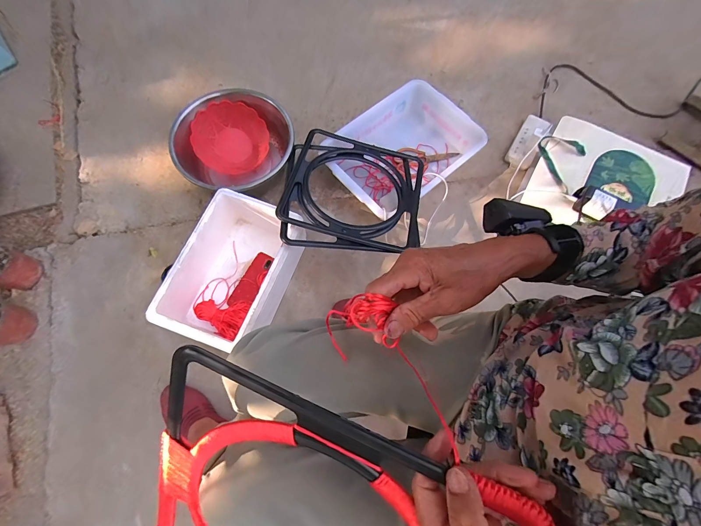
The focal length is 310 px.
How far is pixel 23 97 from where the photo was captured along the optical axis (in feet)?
3.387

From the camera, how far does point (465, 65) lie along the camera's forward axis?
1093 millimetres

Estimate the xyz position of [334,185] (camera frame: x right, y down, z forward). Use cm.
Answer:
(-4.9, -23.3, 94.2)

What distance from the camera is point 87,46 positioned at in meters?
1.096

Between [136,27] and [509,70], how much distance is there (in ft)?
4.354

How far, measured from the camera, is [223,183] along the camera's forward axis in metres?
0.897

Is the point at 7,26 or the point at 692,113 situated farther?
the point at 7,26

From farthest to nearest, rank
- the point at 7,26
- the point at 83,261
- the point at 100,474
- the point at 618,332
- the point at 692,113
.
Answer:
the point at 7,26, the point at 692,113, the point at 83,261, the point at 100,474, the point at 618,332

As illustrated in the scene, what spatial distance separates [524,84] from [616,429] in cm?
121.7

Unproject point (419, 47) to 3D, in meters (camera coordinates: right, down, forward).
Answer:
(0.250, -0.779, 1.131)

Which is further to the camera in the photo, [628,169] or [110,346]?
[628,169]

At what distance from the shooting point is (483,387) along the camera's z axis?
32.9 cm

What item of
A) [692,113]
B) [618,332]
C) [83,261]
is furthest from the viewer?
[692,113]

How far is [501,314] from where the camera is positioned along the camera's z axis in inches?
15.03

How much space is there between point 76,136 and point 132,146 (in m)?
0.190

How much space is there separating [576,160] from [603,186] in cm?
9.7

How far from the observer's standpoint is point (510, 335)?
1.165ft

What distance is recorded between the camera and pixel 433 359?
0.356m

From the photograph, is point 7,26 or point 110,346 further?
point 7,26

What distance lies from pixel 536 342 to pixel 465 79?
1059 millimetres

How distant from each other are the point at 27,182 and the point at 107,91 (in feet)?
1.234

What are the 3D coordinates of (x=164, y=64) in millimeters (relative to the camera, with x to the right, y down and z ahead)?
(-635, -676, 1064)

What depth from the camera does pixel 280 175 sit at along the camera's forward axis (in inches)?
34.57
